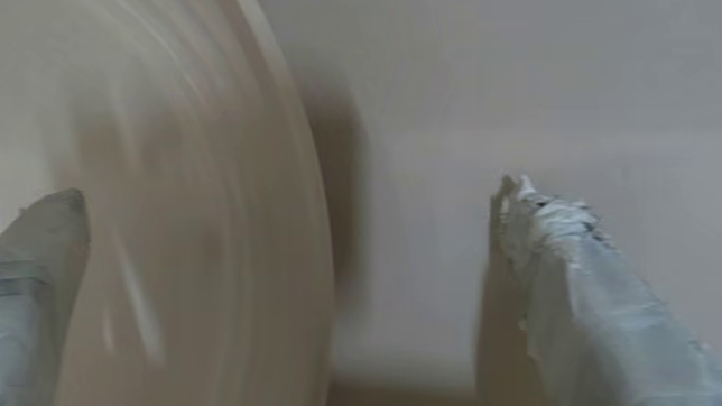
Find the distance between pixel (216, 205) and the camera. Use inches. around 5.5 in
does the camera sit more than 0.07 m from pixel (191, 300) yes
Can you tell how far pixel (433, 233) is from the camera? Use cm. around 13.5 cm
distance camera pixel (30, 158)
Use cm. around 15.9 cm
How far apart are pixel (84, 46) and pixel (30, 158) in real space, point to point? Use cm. around 2.9 cm
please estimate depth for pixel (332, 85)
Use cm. around 13.6 cm
